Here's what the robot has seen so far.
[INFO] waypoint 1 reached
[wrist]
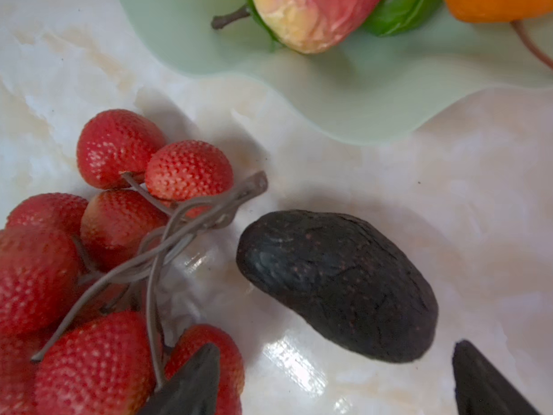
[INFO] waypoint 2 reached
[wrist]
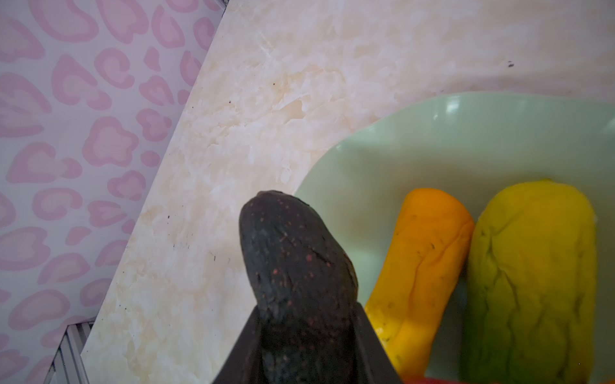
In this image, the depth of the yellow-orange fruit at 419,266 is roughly 0.130 meters.
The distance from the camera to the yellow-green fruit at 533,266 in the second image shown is 0.099 meters.
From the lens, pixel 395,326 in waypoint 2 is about 0.127 meters away.
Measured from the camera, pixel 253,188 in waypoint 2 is 0.274 meters away.
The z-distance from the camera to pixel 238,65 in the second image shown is 0.358 meters.
